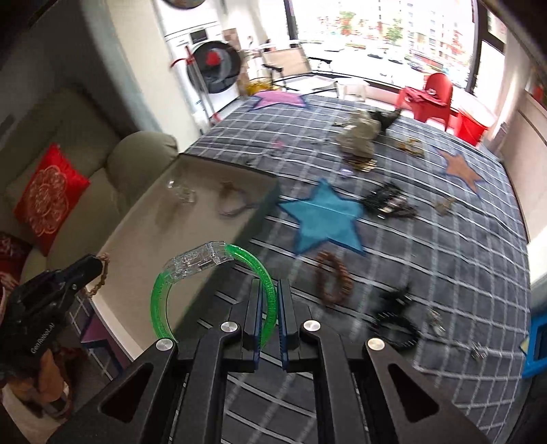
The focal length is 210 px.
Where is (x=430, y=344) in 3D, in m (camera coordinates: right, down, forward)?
(0.182, 0.124, 0.157)

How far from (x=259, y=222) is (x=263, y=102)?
0.41 meters

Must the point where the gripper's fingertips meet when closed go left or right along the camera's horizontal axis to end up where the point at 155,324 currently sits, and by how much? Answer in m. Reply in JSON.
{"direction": "left", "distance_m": 0.069}

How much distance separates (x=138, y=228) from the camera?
304 millimetres

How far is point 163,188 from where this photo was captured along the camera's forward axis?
33.8cm

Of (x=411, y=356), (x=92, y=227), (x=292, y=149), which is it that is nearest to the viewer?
(x=411, y=356)

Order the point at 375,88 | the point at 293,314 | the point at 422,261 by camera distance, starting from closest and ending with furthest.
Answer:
the point at 293,314 < the point at 422,261 < the point at 375,88

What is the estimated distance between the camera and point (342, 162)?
1.040 ft

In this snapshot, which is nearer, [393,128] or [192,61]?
[393,128]

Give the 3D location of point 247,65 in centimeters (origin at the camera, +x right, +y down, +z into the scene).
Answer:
(-17.4, -146.9, 140.3)

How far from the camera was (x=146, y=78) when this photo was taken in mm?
699

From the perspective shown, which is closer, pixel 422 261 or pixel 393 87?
pixel 422 261

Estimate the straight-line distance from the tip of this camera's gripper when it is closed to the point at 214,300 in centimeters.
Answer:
12.5

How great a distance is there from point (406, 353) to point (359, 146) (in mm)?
308

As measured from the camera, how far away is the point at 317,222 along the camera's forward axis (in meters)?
0.26

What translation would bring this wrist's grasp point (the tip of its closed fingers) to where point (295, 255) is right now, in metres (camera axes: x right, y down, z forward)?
(0.032, -0.011, 0.115)

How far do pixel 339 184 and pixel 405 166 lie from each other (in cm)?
14.3

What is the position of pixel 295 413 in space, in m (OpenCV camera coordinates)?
(0.028, 0.179, 0.150)

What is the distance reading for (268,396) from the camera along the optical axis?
0.542 ft

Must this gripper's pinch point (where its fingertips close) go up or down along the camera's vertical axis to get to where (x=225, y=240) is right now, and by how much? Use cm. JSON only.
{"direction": "up", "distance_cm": 2.8}

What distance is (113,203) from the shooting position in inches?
19.97

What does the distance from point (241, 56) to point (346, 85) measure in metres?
0.92

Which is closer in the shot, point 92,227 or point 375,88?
point 92,227

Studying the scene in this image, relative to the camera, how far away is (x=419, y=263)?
0.688 feet

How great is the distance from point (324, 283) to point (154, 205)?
297mm

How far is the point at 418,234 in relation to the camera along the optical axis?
22.9cm

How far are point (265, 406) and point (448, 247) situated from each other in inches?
11.82
